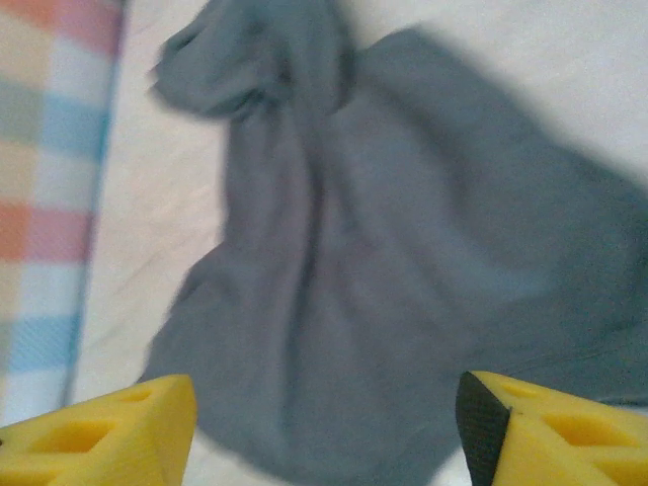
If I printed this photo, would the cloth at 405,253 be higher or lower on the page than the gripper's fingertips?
higher
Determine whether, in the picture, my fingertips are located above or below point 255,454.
above
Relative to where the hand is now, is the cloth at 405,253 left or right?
right
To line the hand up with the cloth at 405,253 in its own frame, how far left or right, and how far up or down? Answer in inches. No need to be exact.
3 to the right; 3 down
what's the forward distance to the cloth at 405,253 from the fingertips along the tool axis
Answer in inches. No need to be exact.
8
